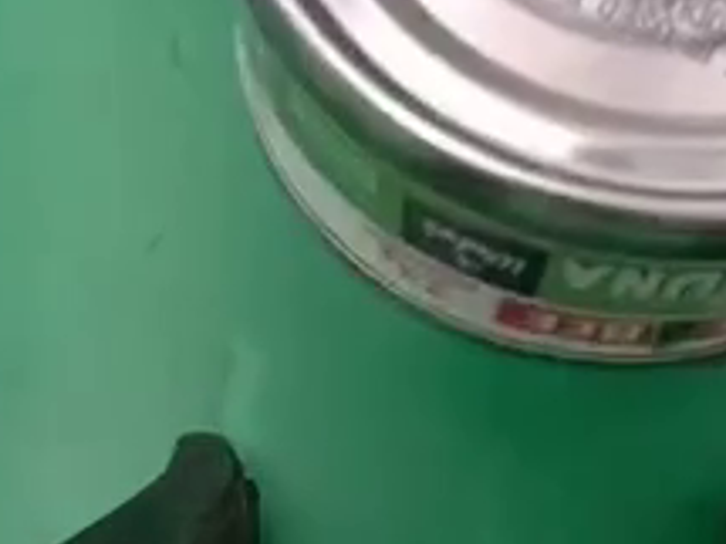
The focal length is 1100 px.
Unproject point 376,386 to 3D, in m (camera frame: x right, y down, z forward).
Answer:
(0.002, 0.013, 0.119)

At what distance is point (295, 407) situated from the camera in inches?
4.65

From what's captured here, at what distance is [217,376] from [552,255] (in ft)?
0.133

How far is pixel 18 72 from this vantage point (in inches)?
5.19

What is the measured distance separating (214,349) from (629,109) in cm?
5.3

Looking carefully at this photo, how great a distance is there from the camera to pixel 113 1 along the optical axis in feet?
0.444

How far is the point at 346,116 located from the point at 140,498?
0.123ft

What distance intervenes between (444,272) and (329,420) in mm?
21

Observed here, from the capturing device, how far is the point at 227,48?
0.133 metres

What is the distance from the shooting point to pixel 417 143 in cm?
9.4

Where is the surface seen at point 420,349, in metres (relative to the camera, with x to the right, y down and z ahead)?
(0.006, 0.009, 0.121)

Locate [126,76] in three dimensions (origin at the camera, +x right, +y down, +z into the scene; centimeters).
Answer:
(-2.8, -2.3, 13.2)

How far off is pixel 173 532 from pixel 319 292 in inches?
1.78

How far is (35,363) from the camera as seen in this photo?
11.9 cm

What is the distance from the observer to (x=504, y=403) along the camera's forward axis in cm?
11.9

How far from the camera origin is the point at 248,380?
0.391 feet

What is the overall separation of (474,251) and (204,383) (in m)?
0.034

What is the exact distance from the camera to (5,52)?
13.3 centimetres
